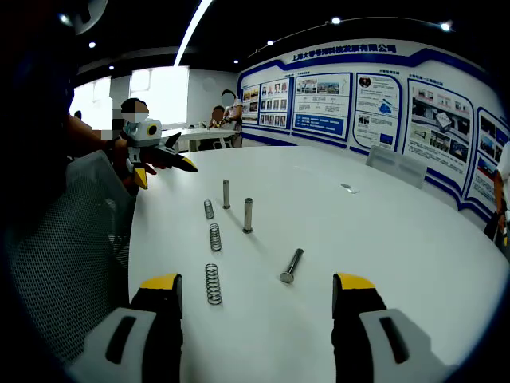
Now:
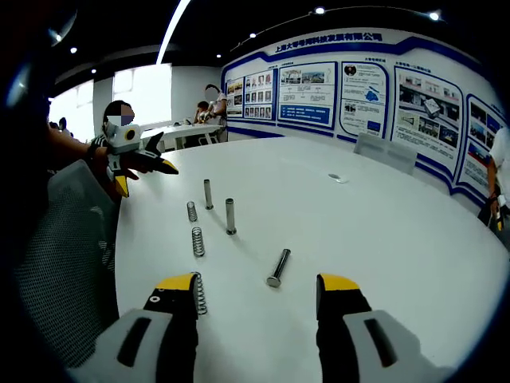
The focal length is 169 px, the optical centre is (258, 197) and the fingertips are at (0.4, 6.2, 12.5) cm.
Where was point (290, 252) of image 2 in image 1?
[303, 252]
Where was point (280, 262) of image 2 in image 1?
[293, 260]
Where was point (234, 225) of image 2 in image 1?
[251, 224]
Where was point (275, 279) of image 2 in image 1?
[289, 275]
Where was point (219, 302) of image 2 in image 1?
[234, 295]
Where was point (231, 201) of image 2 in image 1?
[250, 200]
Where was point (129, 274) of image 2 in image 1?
[143, 264]
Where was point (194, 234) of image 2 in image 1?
[212, 230]
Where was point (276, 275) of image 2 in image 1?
[289, 272]
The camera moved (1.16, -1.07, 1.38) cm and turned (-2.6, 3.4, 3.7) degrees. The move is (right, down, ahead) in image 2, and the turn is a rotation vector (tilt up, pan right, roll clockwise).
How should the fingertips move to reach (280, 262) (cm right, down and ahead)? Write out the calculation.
Same point in image 1: (293, 260)
Lens distortion: small
With the camera's turn undone = (293, 260) rotated by (2.6, -3.4, -3.7) degrees = (286, 249)
Disparity in y = 249 − 262 = -13 px
Pixels from centre = 249 − 197 = 52 px
Depth = (focal length × move down − pixels from centre × move ahead) / disparity = (169 × (-1.07) − 52 × 1.38) / (-13) = (-180.83 − 71.76) / (-13) = -252.59 / (-13) = 19.4 cm
Right of the camera ≈ 2.7 cm
Down from the camera ≈ 7.9 cm
From the fingertips = (right, down, depth) − fingertips = (2.7, 7.9, 19.4) − (0.4, 6.2, 12.5) = (2.3, 1.7, 6.9) cm
Between the fingers? no
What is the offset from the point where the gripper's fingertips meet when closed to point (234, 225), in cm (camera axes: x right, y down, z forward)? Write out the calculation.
Same point in image 1: (251, 224)
Lens distortion: small
With the camera's turn undone = (251, 224) rotated by (2.6, -3.4, -3.7) degrees = (243, 217)
Disparity in x = 243 − 234 = 9 px, too small to triangulate
Estimated depth ≈ 25.5 cm
Right of the camera = (x − centre x) × depth / focal length = (234 − 258) × 25.5 / 169 = -3.6 cm
Down from the camera = (y − centre y) × depth / focal length = (225 − 197) × 25.5 / 169 = 4.2 cm
From the fingertips = (right, down, depth) − fingertips = (-3.6, 4.2, 25.5) − (0.4, 6.2, 12.5) = (-4.0, -2.0, 13.0) cm
Between the fingers? no
